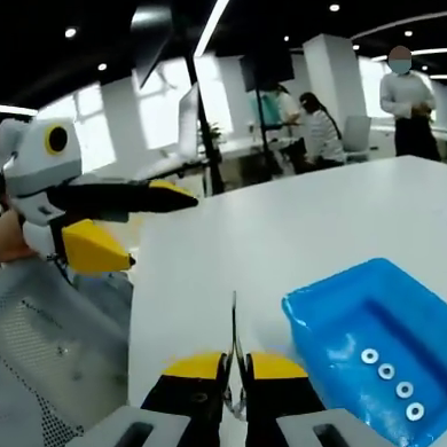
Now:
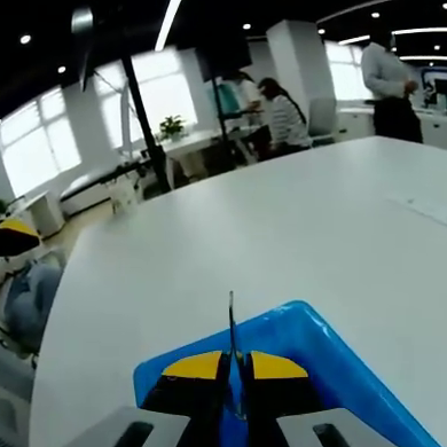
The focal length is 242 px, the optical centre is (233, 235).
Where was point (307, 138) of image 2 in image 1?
[342, 153]
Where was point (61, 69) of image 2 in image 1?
[101, 66]
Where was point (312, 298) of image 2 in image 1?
hidden
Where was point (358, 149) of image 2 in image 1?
[388, 166]
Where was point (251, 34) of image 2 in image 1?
[292, 46]
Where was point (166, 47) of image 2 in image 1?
[205, 53]
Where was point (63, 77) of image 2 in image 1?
[103, 74]
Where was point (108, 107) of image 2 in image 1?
[145, 108]
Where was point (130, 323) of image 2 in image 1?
[230, 287]
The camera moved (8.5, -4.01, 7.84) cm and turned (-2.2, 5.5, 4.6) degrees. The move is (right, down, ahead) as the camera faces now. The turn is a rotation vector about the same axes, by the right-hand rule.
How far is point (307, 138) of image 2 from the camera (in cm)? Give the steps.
Same point in image 1: (342, 153)
Lens distortion: too large to triangulate
Estimated depth ≈ 192.1 cm
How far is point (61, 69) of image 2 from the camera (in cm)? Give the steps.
Same point in image 1: (101, 66)
Lens distortion: too large to triangulate
Estimated depth ≈ 235.4 cm
